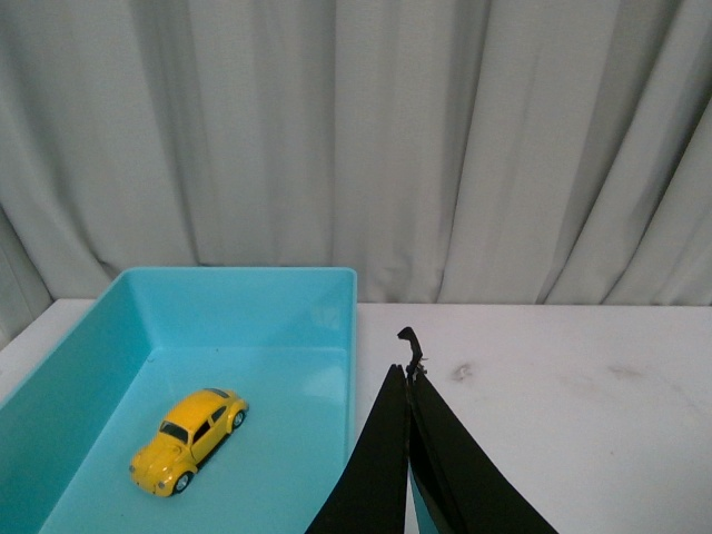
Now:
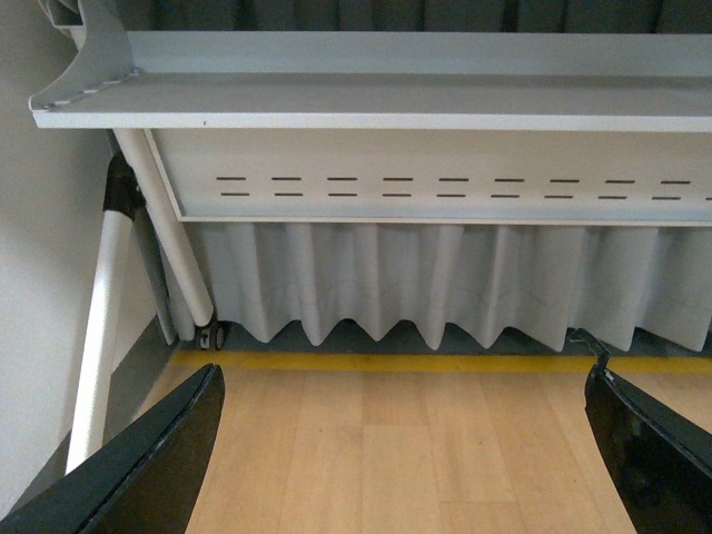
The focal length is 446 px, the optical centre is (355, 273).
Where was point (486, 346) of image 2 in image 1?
hidden
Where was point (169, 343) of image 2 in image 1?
hidden
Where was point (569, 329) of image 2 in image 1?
hidden
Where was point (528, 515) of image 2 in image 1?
out of view
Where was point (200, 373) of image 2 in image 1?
on the gripper
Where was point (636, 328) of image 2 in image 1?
hidden
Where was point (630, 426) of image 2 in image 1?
on the gripper
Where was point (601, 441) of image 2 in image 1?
on the gripper
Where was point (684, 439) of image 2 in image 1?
on the gripper
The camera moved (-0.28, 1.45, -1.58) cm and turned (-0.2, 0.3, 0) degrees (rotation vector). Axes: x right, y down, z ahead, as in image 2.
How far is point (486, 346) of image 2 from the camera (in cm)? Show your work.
In image 1: hidden, so can't triangulate
Depth by eye ≈ 90.0 cm
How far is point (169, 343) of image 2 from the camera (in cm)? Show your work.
In image 1: hidden, so can't triangulate
Depth by eye ≈ 92.4 cm
